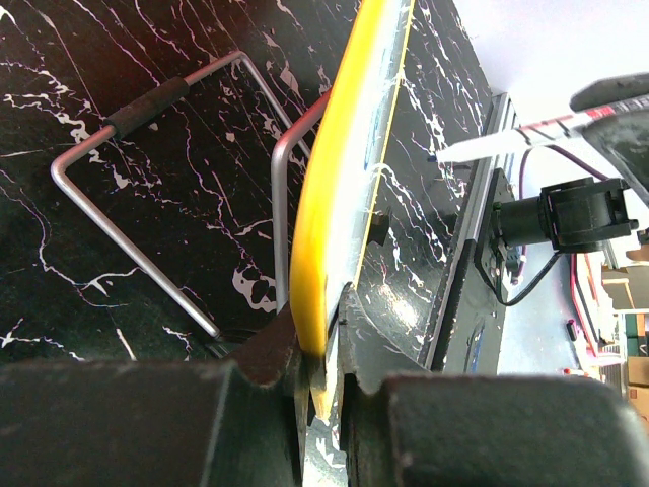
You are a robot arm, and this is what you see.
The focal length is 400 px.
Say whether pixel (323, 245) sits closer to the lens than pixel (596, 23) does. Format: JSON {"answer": true}
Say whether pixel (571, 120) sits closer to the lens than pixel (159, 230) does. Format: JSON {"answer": true}
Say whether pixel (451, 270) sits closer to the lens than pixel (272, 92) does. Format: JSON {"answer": false}
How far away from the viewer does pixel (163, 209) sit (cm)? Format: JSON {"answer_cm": 21}
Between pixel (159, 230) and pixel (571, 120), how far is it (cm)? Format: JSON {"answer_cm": 19}
